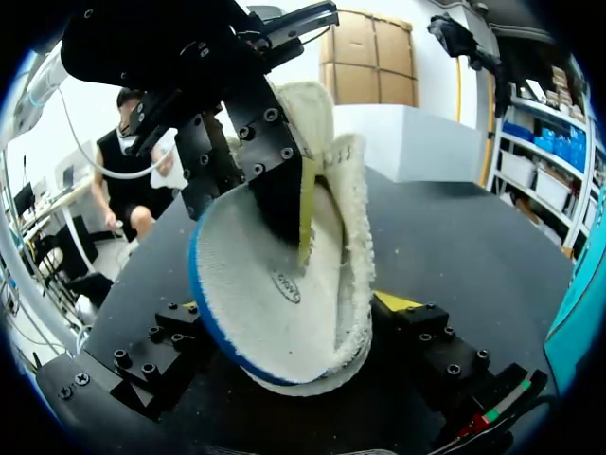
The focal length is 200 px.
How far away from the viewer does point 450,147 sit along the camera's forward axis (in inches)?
12.42

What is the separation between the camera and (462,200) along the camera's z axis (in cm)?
27.0

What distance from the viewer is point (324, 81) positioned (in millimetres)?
1136

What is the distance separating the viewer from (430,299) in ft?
0.39

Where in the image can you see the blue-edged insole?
(275, 294)

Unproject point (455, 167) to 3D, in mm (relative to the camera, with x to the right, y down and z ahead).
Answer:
(343, -129, 344)

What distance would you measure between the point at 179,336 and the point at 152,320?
74 millimetres

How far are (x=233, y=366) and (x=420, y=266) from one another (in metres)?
0.16

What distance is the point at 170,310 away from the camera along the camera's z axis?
72mm

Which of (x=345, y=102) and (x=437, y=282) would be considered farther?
(x=345, y=102)

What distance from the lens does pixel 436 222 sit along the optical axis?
210 mm

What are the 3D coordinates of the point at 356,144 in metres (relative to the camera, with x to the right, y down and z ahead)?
(0.032, -0.048, 0.112)

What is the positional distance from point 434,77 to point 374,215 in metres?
1.63

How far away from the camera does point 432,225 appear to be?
205 mm

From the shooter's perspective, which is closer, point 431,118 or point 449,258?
point 449,258

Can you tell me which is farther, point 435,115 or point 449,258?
point 435,115

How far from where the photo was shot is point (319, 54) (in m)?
1.07

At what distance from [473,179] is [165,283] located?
63.6cm
